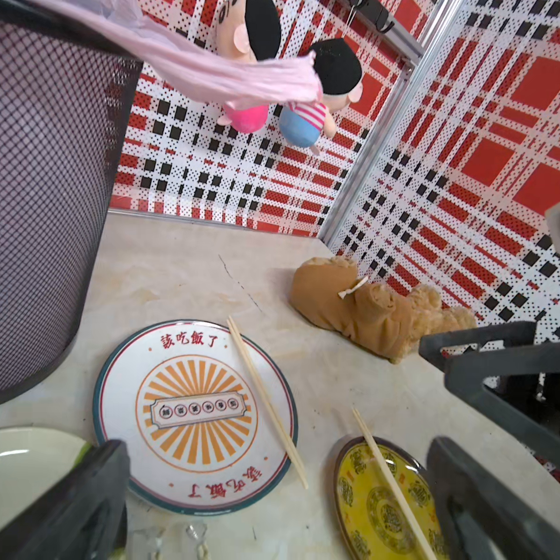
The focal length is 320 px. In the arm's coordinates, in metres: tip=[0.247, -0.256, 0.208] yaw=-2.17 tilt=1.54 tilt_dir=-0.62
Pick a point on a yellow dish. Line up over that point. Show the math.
Yellow dish: at (375, 528)
Going straight down, the gripper lands: below the picture
Gap right in the picture ~ 0.193 m
Gap up in the picture ~ 0.098 m
Picture right, in the arm's axes = (cos(yaw), sin(yaw)) = (cos(-2.17), sin(-2.17)) = (-0.564, -0.826)
Picture up, in the arm's axes = (-sin(yaw), cos(yaw)) = (0.826, -0.564)
Move = gap right * picture right + gap up * picture up = 0.193 * (-0.564, -0.826) + 0.098 * (0.826, -0.564) = (-0.028, -0.215) m
Goal = tip + move = (0.247, -0.256) + (-0.028, -0.215) = (0.219, -0.471) m
Distance to move = sqrt((-0.028)**2 + (-0.215)**2) = 0.217 m
Lined up before moving (within 0.02 m)? 0.217 >= 0.02, so no
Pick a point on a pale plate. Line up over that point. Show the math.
Pale plate: at (176, 391)
Going straight down, the gripper lands: below the picture
Gap right in the picture ~ -0.028 m
Gap up in the picture ~ 0.172 m
Picture right, in the arm's axes = (cos(yaw), sin(yaw)) = (cos(-2.17), sin(-2.17)) = (-0.564, -0.826)
Picture up, in the arm's axes = (-sin(yaw), cos(yaw)) = (0.826, -0.564)
Move = gap right * picture right + gap up * picture up = -0.028 * (-0.564, -0.826) + 0.172 * (0.826, -0.564) = (0.158, -0.074) m
Goal = tip + move = (0.247, -0.256) + (0.158, -0.074) = (0.405, -0.330) m
Distance to move = sqrt(0.158**2 + (-0.074)**2) = 0.174 m
Lined up before moving (within 0.02 m)? 0.174 >= 0.02, so no
